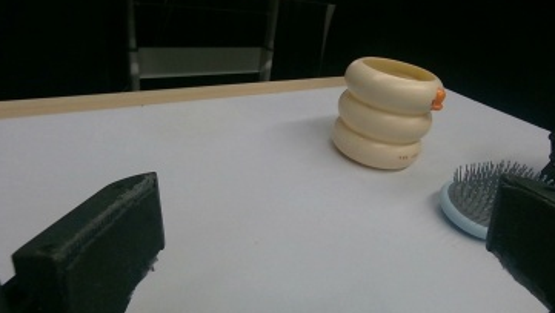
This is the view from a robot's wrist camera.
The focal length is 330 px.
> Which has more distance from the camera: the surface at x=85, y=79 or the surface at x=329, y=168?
surface at x=85, y=79
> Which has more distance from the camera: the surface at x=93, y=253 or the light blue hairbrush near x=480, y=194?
light blue hairbrush near x=480, y=194
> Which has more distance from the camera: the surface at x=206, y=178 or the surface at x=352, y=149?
surface at x=352, y=149
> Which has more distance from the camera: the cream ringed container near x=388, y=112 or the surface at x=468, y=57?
surface at x=468, y=57
